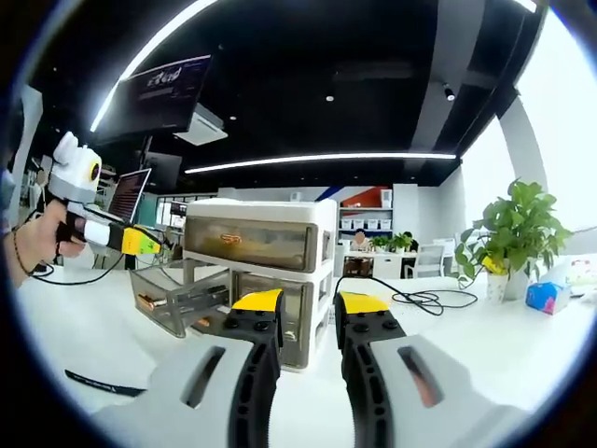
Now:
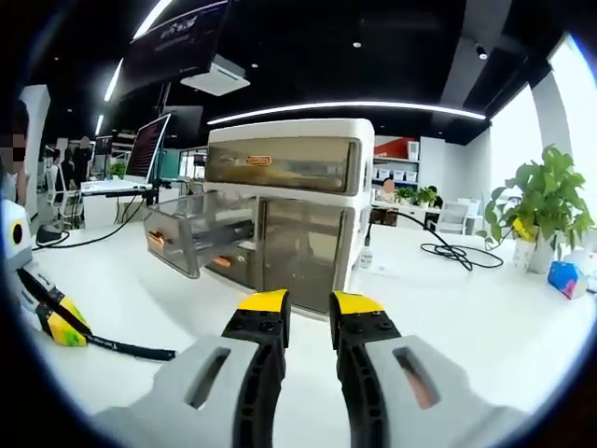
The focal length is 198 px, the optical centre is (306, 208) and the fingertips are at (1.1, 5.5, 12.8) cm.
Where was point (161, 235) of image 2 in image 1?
[150, 299]
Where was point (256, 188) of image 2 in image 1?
[229, 262]
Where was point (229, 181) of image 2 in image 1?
[206, 253]
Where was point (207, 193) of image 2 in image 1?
[186, 260]
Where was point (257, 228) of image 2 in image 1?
[232, 295]
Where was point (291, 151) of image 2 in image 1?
[259, 233]
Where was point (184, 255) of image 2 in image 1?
[171, 317]
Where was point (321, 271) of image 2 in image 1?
[291, 328]
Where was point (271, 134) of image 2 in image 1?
[242, 216]
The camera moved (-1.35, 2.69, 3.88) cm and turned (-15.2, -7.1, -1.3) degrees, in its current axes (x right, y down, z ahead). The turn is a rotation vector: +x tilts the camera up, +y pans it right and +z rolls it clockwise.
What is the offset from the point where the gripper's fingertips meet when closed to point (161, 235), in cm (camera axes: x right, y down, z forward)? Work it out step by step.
Match in image 1: (150, 299)
Lens distortion: too large to triangulate
Estimated depth ≈ 15.0 cm
Right of the camera ≈ -13.9 cm
Down from the camera ≈ 2.5 cm
Offset = (right, down, depth) - fingertips = (-13.9, 2.5, 15.0) - (1.1, 5.5, 12.8) = (-15.0, -3.0, 2.2) cm
Between the fingers? no
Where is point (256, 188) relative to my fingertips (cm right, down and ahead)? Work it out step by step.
Match in image 1: (229, 262)
Lens distortion: too large to triangulate
Estimated depth ≈ 22.7 cm
Right of the camera ≈ -5.8 cm
Down from the camera ≈ -2.5 cm
Offset = (right, down, depth) - fingertips = (-5.8, -2.5, 22.7) - (1.1, 5.5, 12.8) = (-6.9, -8.0, 9.9) cm
Between the fingers? no
